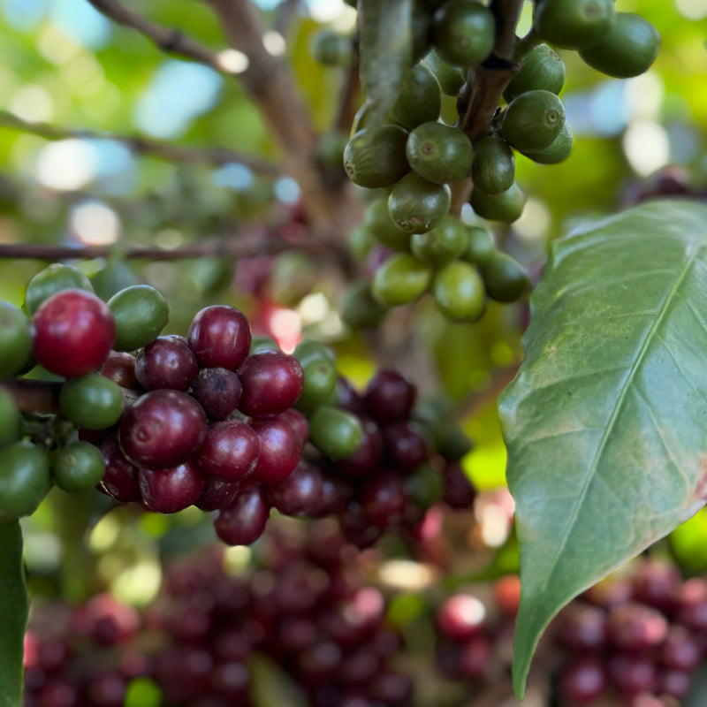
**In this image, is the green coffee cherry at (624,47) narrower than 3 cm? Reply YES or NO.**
YES.

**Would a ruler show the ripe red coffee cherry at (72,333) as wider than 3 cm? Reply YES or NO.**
NO.

